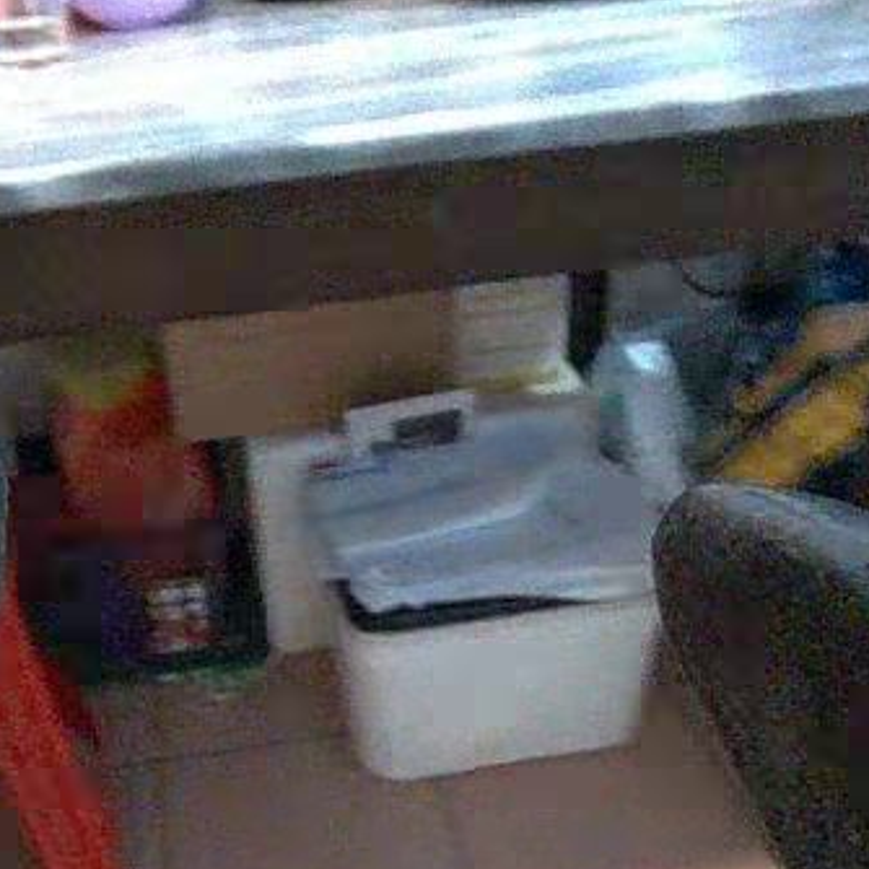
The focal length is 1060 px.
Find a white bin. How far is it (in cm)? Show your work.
Pixel: (465, 696)
Opposite edges: (344, 684), (645, 689)
Apparent span = sqrt((645 - 344)**2 + (689 - 684)**2) = 301 px
Real span ~ 29.6 cm
Distance = focal length * real span / apparent span = 1060 * 29.6 / 301 = 104.2 cm
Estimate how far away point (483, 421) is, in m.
1.10
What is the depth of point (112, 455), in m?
1.13
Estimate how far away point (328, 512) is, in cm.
101.7
